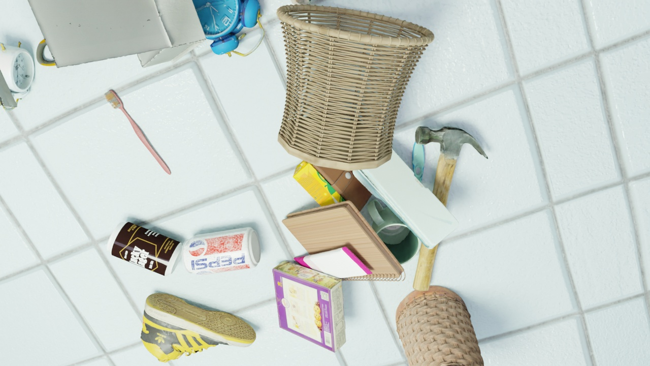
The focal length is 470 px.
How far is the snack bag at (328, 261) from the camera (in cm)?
86.8
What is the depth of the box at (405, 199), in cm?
79.5
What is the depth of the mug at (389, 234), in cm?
84.9
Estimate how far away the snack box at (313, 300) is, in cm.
91.5
